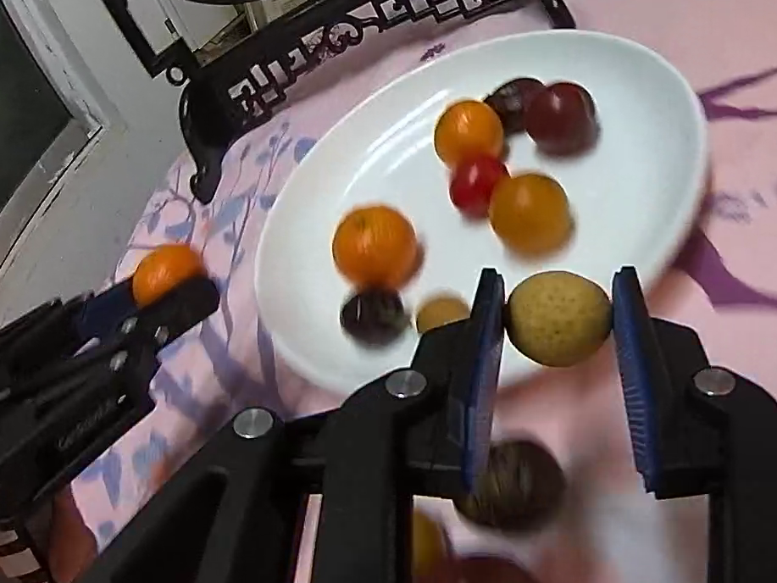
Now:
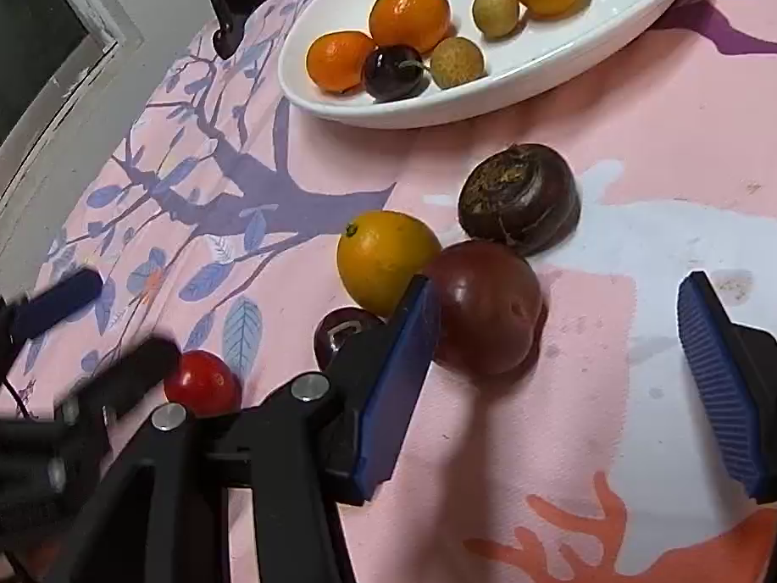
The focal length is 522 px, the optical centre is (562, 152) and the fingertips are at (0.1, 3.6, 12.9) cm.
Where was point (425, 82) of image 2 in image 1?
[407, 324]
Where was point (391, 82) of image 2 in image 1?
[372, 330]
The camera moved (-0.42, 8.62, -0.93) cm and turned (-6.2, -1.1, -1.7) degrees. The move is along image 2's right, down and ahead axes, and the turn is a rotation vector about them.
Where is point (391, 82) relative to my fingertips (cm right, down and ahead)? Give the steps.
Match in image 1: (372, 330)
Lens distortion: too large to triangulate
Depth by eye ≈ 23.2 cm
Right of the camera ≈ -7.9 cm
Down from the camera ≈ -3.2 cm
From the fingertips = (right, down, depth) - fingertips = (-7.9, -3.2, 23.2) - (0.1, 3.6, 12.9) = (-8.0, -6.8, 10.3) cm
Between the fingers? no
